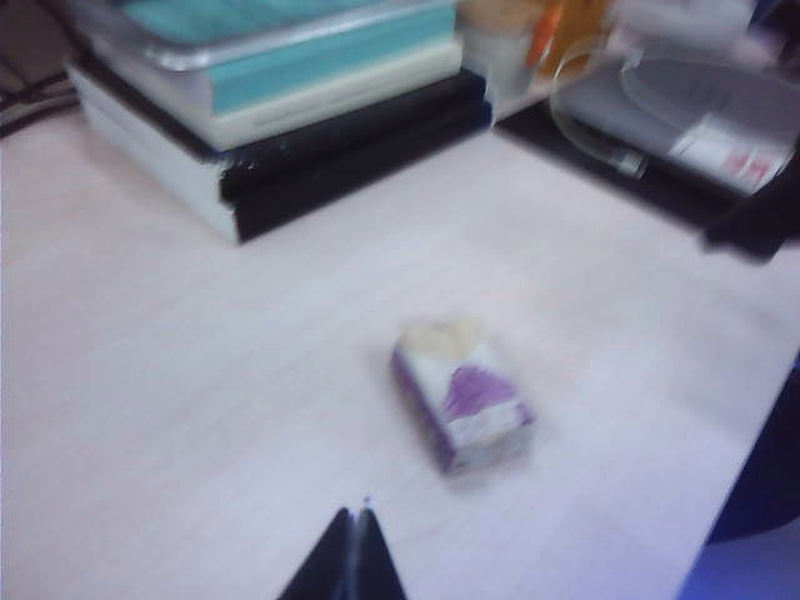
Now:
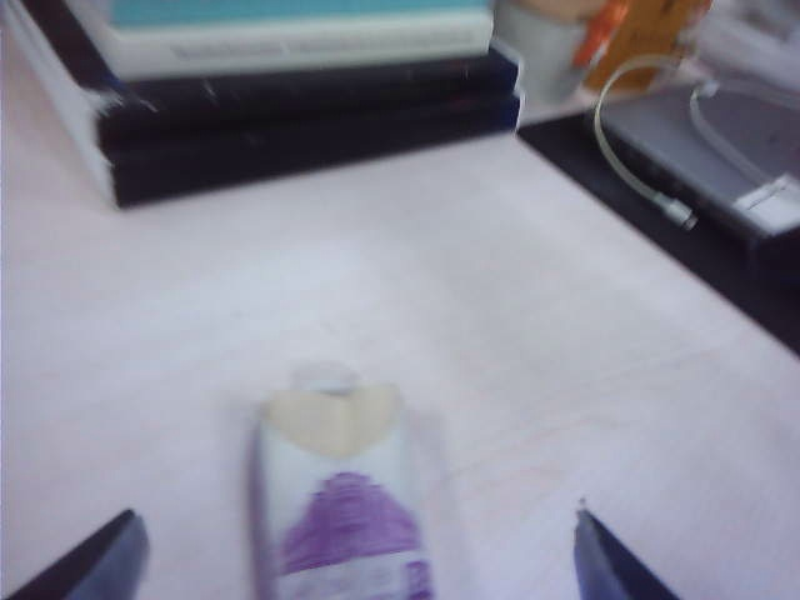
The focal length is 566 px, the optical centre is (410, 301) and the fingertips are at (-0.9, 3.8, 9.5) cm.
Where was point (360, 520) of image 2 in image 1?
[480, 389]
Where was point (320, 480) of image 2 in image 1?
[450, 373]
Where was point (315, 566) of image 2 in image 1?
[464, 416]
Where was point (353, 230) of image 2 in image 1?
[402, 225]
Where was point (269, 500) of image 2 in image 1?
[424, 388]
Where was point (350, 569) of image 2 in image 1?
[483, 415]
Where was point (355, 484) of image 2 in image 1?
[471, 372]
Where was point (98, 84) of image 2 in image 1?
[212, 156]
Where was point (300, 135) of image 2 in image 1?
[346, 163]
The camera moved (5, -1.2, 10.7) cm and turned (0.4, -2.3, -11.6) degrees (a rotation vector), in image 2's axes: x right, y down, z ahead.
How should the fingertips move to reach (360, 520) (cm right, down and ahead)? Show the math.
Same point in image 1: (480, 389)
Lens distortion: small
With the camera's turn undone = (480, 389) rotated by (-0.4, 2.3, 11.6) degrees = (483, 408)
Shift in x = 483 − 360 = 123 px
Pixels from centre = 483 − 410 = 73 px
Depth = (focal length × move right − pixels from centre × move ahead) ÷ shift = (566 × 5 − 73 × 10.7) ÷ 123 = (2830 − 781.1) ÷ 123 = 2048.9 ÷ 123 = 16.7 cm
Right of the camera = (x − centre x) × depth ÷ focal length = (360 − 410) × 16.7 ÷ 566 = -1.5 cm
Down from the camera = (y − centre y) × depth ÷ focal length = (520 − 301) × 16.7 ÷ 566 = 6.5 cm
Offset = (right, down, depth) − fingertips = (-1.5, 6.5, 16.7) − (-0.9, 3.8, 9.5) = (-0.6, 2.7, 7.2) cm
If I closed now, would that point be between the fingertips? no
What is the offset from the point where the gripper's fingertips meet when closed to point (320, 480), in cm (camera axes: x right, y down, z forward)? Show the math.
Same point in image 1: (450, 373)
Lens distortion: small
With the camera's turn undone = (450, 373) rotated by (-0.4, 2.3, 11.6) degrees = (457, 386)
Shift in x = 457 − 320 = 137 px
Pixels from centre = 457 − 410 = 47 px
Depth = (focal length × move right − pixels from centre × move ahead) ÷ shift = (566 × 5 − 47 × 10.7) ÷ 137 = (2830 − 502.9) ÷ 137 = 2327.1 ÷ 137 = 17.0 cm
Right of the camera = (x − centre x) × depth ÷ focal length = (320 − 410) × 17.0 ÷ 566 = -2.7 cm
Down from the camera = (y − centre y) × depth ÷ focal length = (480 − 301) × 17.0 ÷ 566 = 5.4 cm
Offset = (right, down, depth) − fingertips = (-2.7, 5.4, 17.0) − (-0.9, 3.8, 9.5) = (-1.8, 1.6, 7.5) cm
If I closed now, would that point be between the fingertips? no
